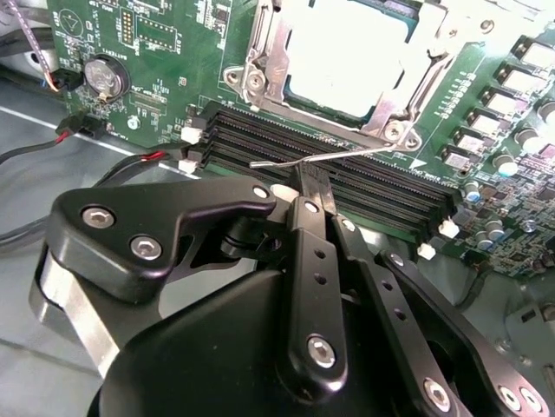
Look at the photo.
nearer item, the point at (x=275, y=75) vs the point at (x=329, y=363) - the point at (x=329, y=363)
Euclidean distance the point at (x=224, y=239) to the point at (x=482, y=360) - 7.8 centimetres
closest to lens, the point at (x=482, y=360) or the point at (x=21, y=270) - the point at (x=482, y=360)
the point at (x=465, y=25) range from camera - 13.0 centimetres
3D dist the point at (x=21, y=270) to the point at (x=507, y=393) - 17.2 centimetres
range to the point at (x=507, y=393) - 7.7 centimetres
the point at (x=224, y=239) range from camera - 11.1 centimetres
